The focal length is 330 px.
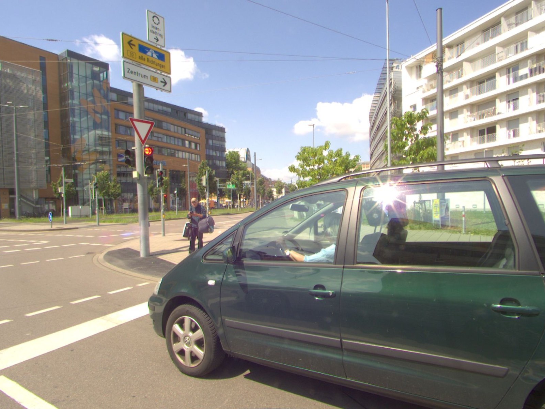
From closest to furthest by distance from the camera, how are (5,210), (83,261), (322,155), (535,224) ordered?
(535,224) < (83,261) < (322,155) < (5,210)

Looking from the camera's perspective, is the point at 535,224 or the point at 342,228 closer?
the point at 535,224

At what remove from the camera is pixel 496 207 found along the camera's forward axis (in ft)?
9.35

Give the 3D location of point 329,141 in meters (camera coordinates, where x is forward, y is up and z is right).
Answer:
(26.43, 4.73, 4.48)

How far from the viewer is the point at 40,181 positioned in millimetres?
55717

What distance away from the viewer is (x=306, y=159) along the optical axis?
2515cm

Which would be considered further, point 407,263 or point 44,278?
point 44,278

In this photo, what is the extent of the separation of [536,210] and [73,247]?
14053 mm

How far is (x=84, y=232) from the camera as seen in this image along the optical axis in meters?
18.8

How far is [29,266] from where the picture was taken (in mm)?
8742

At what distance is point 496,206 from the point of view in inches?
114

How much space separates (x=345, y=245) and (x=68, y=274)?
25.5 ft

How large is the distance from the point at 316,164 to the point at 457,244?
74.9 feet

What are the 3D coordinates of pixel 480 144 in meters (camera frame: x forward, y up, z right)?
(39.04, 6.65, 24.17)

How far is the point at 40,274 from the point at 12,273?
2.31 ft

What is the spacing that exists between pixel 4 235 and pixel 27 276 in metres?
13.0

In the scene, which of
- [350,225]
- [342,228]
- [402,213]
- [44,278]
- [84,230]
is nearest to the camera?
[350,225]

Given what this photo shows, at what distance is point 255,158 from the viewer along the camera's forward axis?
5810 centimetres

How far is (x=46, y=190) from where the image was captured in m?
61.7

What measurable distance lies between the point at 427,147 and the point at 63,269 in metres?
16.2

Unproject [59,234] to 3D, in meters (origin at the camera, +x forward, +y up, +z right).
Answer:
(17.68, -1.55, -11.31)

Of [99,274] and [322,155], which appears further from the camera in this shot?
[322,155]

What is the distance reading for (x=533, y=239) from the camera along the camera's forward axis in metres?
1.77
